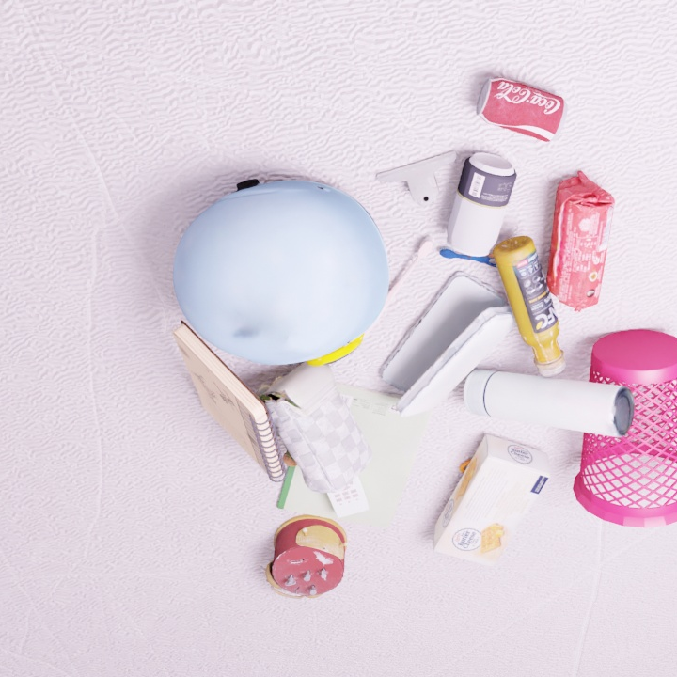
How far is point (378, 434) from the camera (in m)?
1.284
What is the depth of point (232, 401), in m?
1.081
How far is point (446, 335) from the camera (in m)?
1.124
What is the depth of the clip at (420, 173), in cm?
105.4
